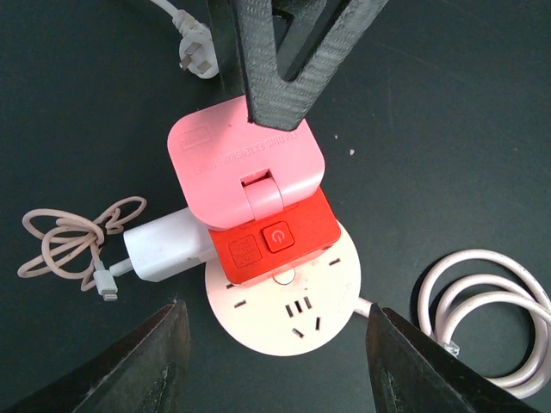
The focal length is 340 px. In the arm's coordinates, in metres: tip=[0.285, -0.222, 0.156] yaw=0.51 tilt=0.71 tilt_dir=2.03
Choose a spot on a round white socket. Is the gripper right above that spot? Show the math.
Round white socket: pixel (293, 320)
Going straight down, the gripper lands at: (270, 312)
Offset right in the picture ≈ 0.015 m
Offset up in the picture ≈ -0.005 m
Picture right, in the arm's axes = (cos(yaw), sin(yaw)) = (cos(0.51), sin(0.51)) = (0.873, 0.488)
Picture up, in the arm's axes = (-sin(yaw), cos(yaw)) = (-0.488, 0.873)
Move = offset right × picture right + offset up × picture up = 0.015 × (0.873, 0.488) + (-0.005) × (-0.488, 0.873) = (0.016, 0.003) m
New position = tip + move = (0.285, -0.222) + (0.016, 0.003) = (0.301, -0.219) m
Length of the move = √(0.016² + 0.003²) = 0.016 m
Lined up (within 0.02 m)? 0.016 < 0.02, so yes
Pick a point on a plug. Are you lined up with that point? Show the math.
Plug: pixel (199, 53)
Going straight down, the gripper lands at: (270, 312)
Offset right in the picture ≈ -0.057 m
Offset up in the picture ≈ 0.187 m
Picture right, in the arm's axes = (cos(yaw), sin(yaw)) = (cos(0.51), sin(0.51)) = (0.873, 0.488)
Picture up, in the arm's axes = (-sin(yaw), cos(yaw)) = (-0.488, 0.873)
Move = offset right × picture right + offset up × picture up = -0.057 × (0.873, 0.488) + 0.187 × (-0.488, 0.873) = (-0.141, 0.135) m
New position = tip + move = (0.285, -0.222) + (-0.141, 0.135) = (0.144, -0.087) m
Length of the move = √((-0.141)² + 0.135²) = 0.195 m
Lined up (within 0.02 m)? 0.195 ≥ 0.02, so no
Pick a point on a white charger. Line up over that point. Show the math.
White charger: pixel (164, 249)
Going straight down, the gripper lands at: (270, 312)
Offset right in the picture ≈ -0.056 m
Offset up in the picture ≈ 0.031 m
Picture right, in the arm's axes = (cos(yaw), sin(yaw)) = (cos(0.51), sin(0.51)) = (0.873, 0.488)
Picture up, in the arm's axes = (-sin(yaw), cos(yaw)) = (-0.488, 0.873)
Move = offset right × picture right + offset up × picture up = -0.056 × (0.873, 0.488) + 0.031 × (-0.488, 0.873) = (-0.064, 0.000) m
New position = tip + move = (0.285, -0.222) + (-0.064, 0.000) = (0.221, -0.222) m
Length of the move = √((-0.064)² + 0.000²) = 0.064 m
Already lined up (within 0.02 m)? 0.064 ≥ 0.02, so no
